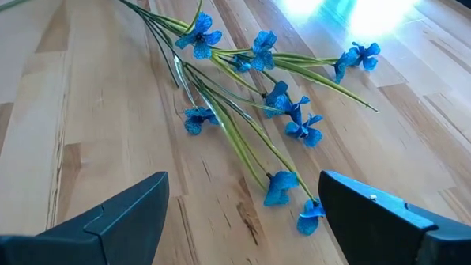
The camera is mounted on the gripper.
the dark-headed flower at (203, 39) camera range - 0.219 metres.
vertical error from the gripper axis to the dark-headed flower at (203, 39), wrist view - 0.058 metres up.
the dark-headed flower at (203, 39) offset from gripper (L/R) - 0.029 metres to the left.
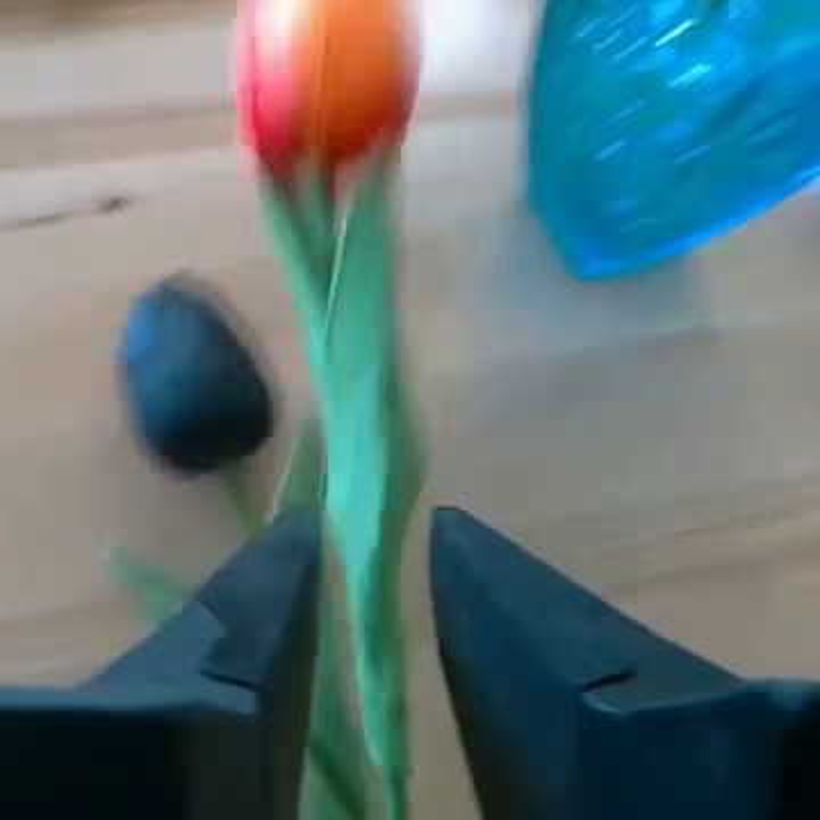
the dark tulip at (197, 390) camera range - 0.173 metres.
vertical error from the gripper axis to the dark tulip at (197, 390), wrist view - 0.002 metres up.
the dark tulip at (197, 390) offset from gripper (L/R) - 0.038 metres to the left.
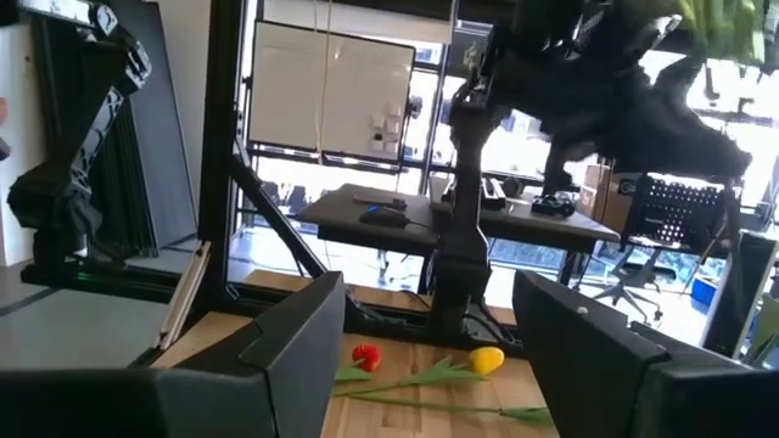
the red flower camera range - 0.501 metres.
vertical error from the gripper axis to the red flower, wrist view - 0.278 metres down.
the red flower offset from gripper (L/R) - 0.052 metres to the left.
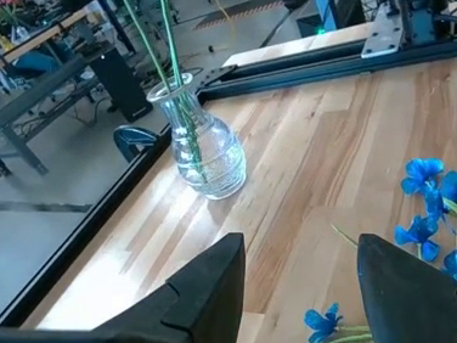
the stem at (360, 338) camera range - 0.261 metres.
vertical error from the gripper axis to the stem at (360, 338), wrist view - 0.129 metres down.
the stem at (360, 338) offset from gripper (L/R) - 0.049 metres to the right.
